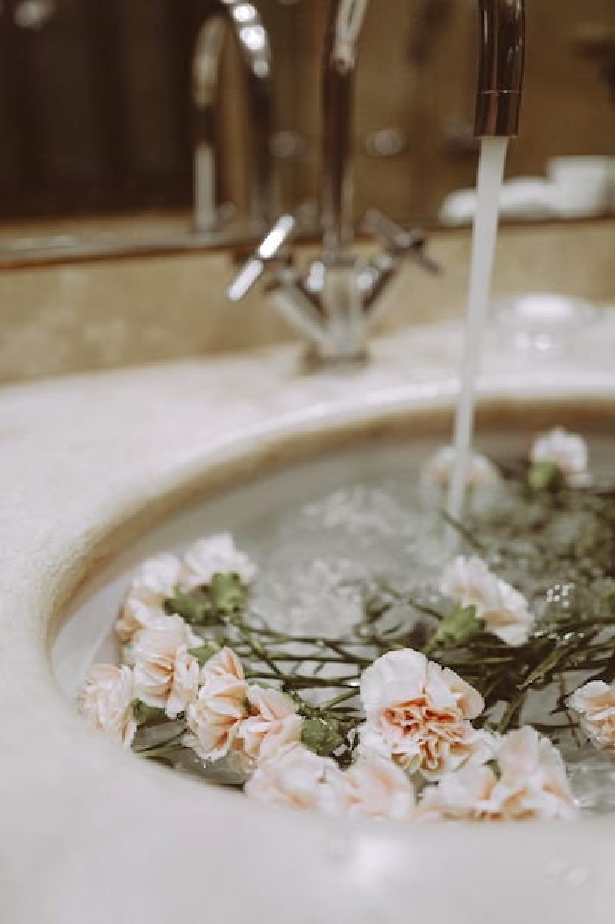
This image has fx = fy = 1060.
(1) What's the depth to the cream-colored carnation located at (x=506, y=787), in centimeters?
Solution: approx. 38.8 cm
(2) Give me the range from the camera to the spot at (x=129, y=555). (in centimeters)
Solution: approx. 56.7 cm
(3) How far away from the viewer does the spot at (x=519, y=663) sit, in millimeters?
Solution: approx. 505 mm
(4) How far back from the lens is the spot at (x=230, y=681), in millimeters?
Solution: approx. 450 mm
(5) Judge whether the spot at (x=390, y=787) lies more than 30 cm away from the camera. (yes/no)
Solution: yes
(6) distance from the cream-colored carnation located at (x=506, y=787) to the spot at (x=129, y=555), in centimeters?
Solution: approx. 25.6 cm
